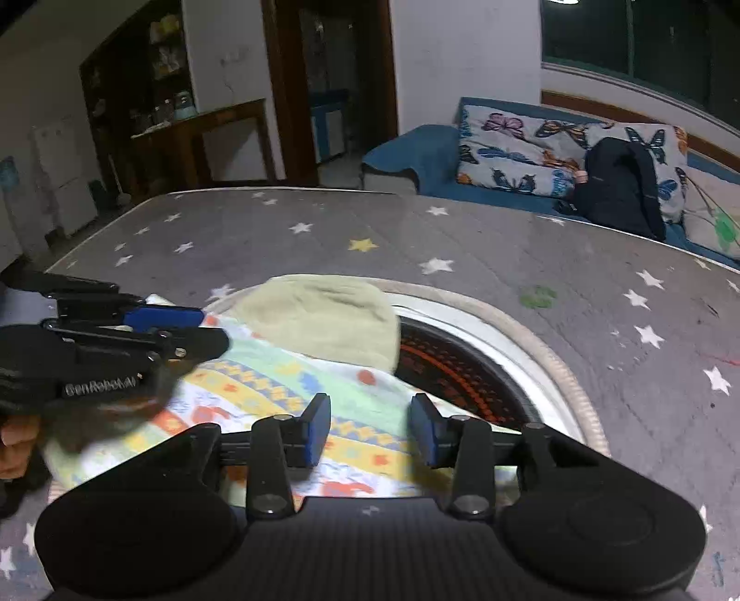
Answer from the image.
In the depth comparison of point (289,238) and the dark heater at (443,370), the closer one is the dark heater at (443,370).
The nearer to the camera, of the small patterned garment at (287,393) and point (374,231), is the small patterned garment at (287,393).
Straight-line distance, the dark heater at (443,370) to point (266,451): 4.8 in.
Measured from the camera, point (266,451) is 3.1 in away.
From where the picture was taken, point (259,238) is about 12.9 in away.
The segment joining the small patterned garment at (287,393) and point (311,119) has a length of 108.4 in.
Comparing point (406,79) with point (507,114), the nearer to the camera is point (507,114).
Straight-line distance, point (374,231) to point (259,238): 4.6 in.
